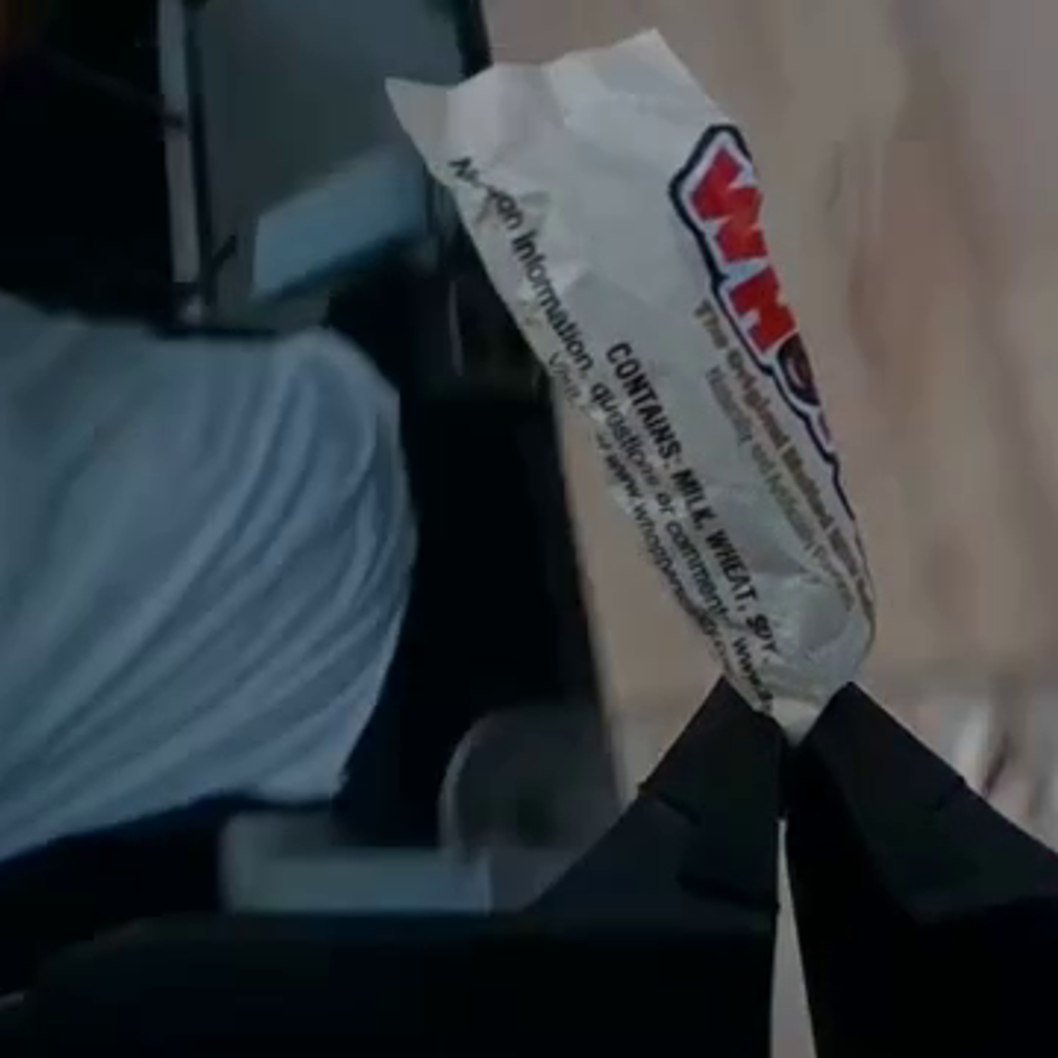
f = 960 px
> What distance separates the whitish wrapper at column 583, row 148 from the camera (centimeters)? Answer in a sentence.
The whitish wrapper at column 583, row 148 appears at a camera distance of 8.5 centimeters.
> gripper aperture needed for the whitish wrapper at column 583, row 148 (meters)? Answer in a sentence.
A grasp on the whitish wrapper at column 583, row 148 requires a jaw opening of about 0.021 meters.
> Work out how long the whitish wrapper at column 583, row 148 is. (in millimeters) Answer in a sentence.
Measured along its longest side, the whitish wrapper at column 583, row 148 is about 62 millimeters.
